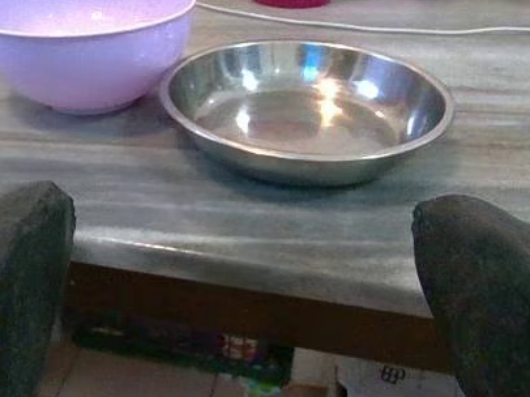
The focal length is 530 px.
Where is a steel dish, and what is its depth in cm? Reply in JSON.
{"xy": [307, 110], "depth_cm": 32.2}
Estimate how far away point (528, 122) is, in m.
0.321
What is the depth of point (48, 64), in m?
0.282
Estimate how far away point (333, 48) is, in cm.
33.9
